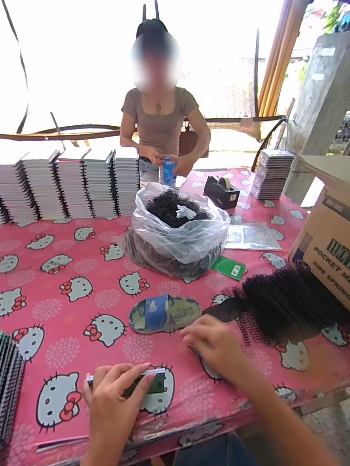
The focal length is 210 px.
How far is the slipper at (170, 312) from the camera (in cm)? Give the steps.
Edges: (128, 317), (202, 309)
Actual size parallel to the image plane ≈ 18.3 cm
Apparent size = √((202 - 128)² + (317 - 309)²) = 74 px
Distance = focal length · actual size / apparent size = 210 · 18.3 / 74 = 51.9 cm
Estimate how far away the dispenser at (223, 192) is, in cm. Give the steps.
Edges: (204, 187), (238, 199)
Actual size parallel to the image plane ≈ 17.8 cm
Apparent size = √((238 - 204)² + (199 - 187)²) = 36 px
Distance = focal length · actual size / apparent size = 210 · 17.8 / 36 = 103.8 cm
